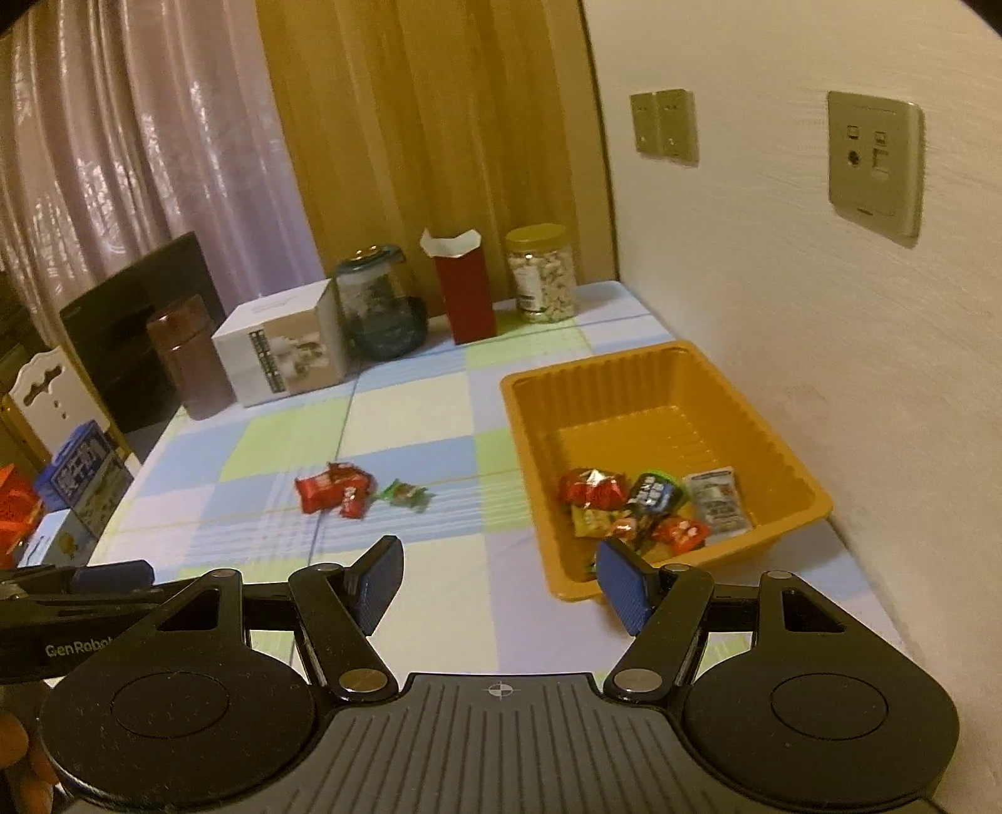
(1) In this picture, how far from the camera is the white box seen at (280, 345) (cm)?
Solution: 63.7
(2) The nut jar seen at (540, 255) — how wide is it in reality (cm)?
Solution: 9.1
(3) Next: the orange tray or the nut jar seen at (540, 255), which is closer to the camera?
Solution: orange tray
